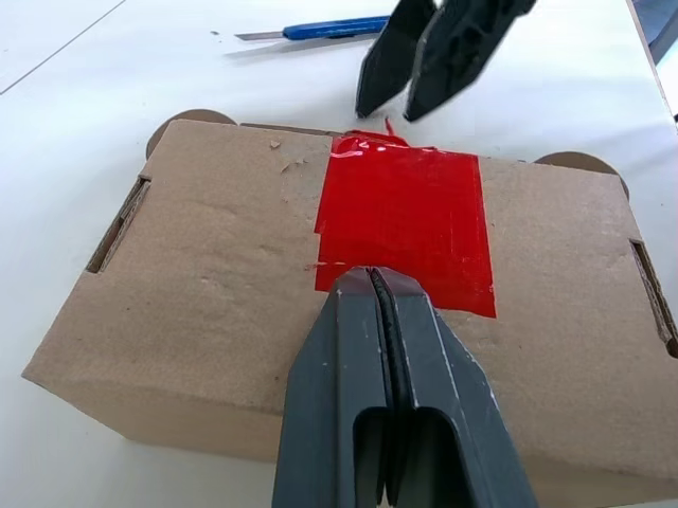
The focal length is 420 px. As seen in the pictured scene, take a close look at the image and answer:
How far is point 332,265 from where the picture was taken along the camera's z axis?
0.108 meters

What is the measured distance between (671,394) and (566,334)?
24 mm

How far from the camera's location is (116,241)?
10.9cm

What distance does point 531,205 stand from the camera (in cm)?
12.4

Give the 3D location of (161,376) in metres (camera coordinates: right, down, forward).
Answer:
(-0.037, 0.026, 0.088)

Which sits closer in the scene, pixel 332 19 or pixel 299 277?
pixel 299 277

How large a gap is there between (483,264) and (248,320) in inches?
2.44

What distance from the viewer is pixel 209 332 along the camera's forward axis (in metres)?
0.093

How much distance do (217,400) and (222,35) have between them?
0.298 m

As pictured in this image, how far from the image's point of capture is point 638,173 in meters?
0.224

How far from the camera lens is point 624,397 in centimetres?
9.1

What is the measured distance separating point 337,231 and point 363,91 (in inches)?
5.72

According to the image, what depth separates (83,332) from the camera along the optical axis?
0.301 feet

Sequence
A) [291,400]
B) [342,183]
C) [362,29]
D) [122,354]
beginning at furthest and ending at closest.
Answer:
[362,29]
[342,183]
[122,354]
[291,400]

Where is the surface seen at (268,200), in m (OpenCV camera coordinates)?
(-0.020, -0.016, 0.119)

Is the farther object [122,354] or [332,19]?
[332,19]

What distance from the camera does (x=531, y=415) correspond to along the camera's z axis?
87mm

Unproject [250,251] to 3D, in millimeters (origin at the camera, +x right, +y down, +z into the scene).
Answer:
(-23, -1, 108)

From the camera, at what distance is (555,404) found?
8.9cm

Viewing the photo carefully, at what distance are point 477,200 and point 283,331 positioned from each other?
69 mm

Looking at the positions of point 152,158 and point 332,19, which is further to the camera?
point 332,19

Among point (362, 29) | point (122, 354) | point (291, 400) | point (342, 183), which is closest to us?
point (291, 400)

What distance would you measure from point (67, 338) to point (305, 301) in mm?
53
